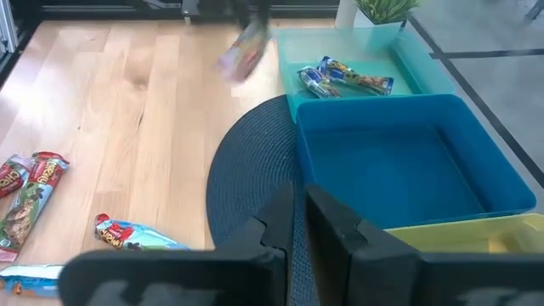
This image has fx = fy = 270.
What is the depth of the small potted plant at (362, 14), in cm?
58.6
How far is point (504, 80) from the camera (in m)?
2.155
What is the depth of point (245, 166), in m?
0.401
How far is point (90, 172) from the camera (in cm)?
37.8
